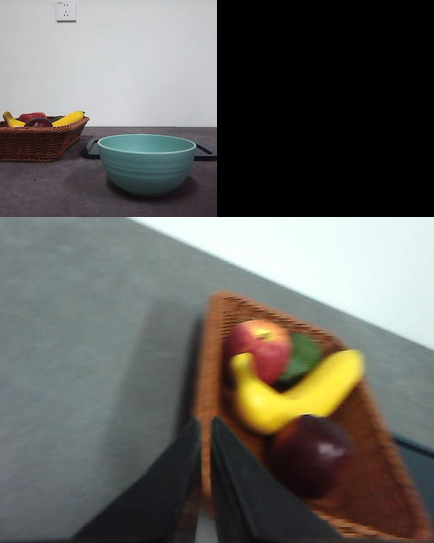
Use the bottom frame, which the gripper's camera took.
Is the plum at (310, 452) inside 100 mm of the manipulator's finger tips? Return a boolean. false
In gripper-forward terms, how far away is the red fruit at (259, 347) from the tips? 249 mm
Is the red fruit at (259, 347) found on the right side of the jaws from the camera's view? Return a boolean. true
